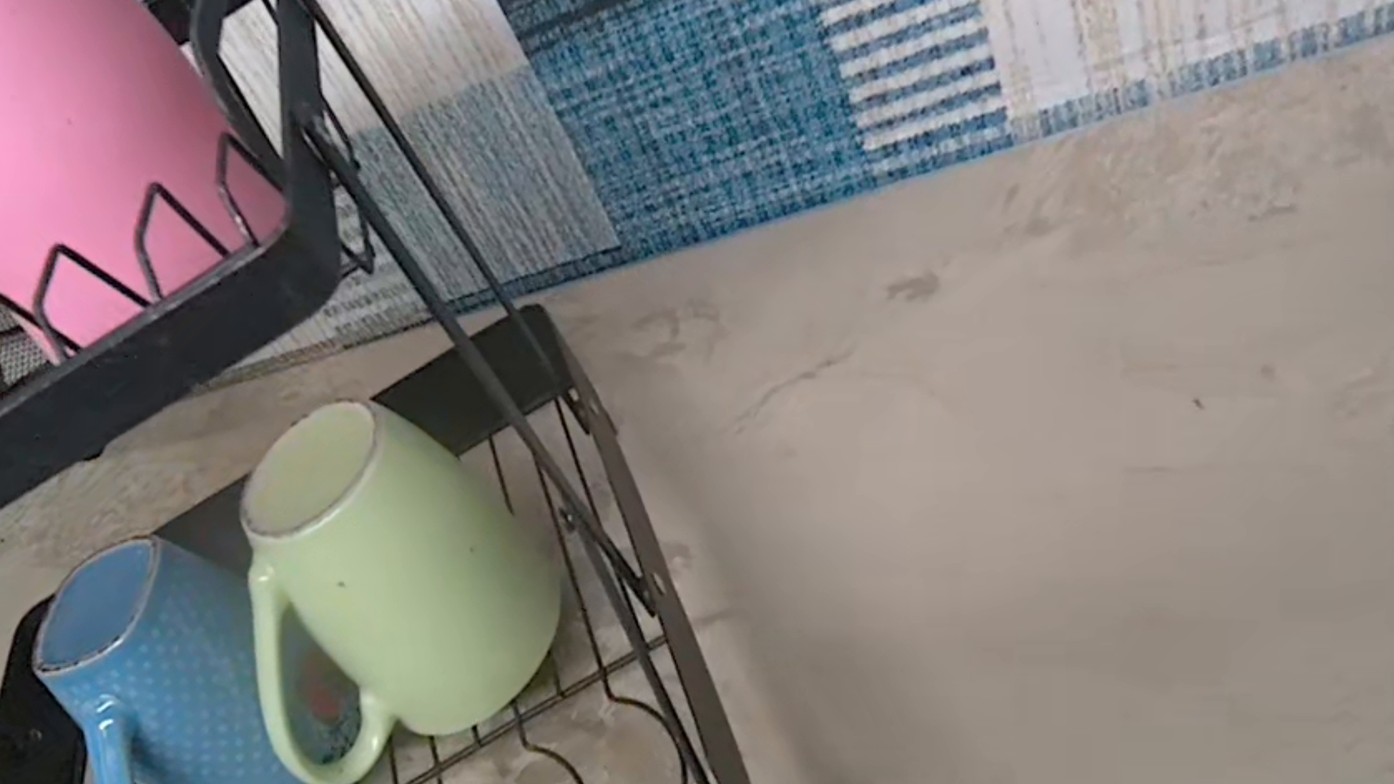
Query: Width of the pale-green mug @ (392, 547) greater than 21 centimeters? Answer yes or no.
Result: no
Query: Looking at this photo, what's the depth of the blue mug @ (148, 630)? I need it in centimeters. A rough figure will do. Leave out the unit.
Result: 38
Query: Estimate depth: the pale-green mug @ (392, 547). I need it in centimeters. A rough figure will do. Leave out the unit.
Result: 37
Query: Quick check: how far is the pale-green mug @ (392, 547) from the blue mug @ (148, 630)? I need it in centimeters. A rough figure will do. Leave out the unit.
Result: 9
